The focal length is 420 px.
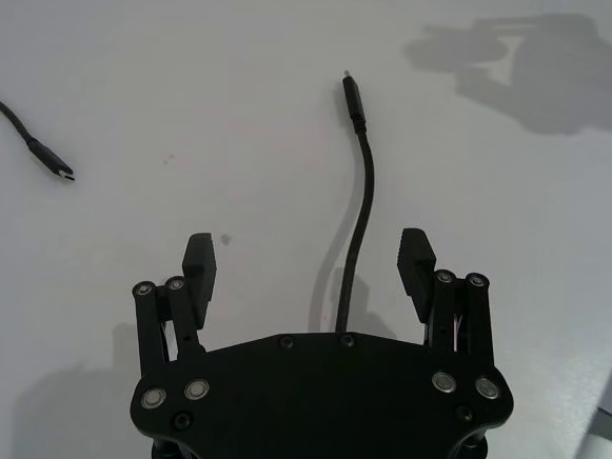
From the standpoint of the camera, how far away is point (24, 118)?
26.2cm

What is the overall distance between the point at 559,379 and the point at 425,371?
0.394ft

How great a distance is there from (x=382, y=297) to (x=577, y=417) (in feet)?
0.318

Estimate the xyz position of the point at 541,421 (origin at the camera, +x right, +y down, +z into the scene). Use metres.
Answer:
(0.104, 0.084, 0.185)

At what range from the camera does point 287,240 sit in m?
0.225

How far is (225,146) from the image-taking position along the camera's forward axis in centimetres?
24.6

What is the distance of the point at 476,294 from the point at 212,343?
126 mm

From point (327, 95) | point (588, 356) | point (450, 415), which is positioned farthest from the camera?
point (327, 95)

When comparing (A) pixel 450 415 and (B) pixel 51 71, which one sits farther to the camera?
(B) pixel 51 71

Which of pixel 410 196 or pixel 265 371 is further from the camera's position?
pixel 410 196

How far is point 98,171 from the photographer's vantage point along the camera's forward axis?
9.69 inches

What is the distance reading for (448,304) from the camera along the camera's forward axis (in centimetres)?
14.5

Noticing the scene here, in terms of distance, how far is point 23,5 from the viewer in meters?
0.304

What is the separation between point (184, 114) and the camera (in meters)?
0.257

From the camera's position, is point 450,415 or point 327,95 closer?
point 450,415

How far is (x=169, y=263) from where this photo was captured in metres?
0.223

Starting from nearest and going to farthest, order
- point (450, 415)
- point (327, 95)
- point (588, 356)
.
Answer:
point (450, 415) → point (588, 356) → point (327, 95)

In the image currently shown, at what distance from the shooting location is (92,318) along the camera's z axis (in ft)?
0.711

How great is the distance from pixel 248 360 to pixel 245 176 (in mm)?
141

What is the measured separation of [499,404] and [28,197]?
26.3 cm

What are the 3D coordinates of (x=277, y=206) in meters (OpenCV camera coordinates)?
(-0.016, -0.013, 0.231)

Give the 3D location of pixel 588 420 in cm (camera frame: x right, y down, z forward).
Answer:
(12.3, 8.3, 18.3)
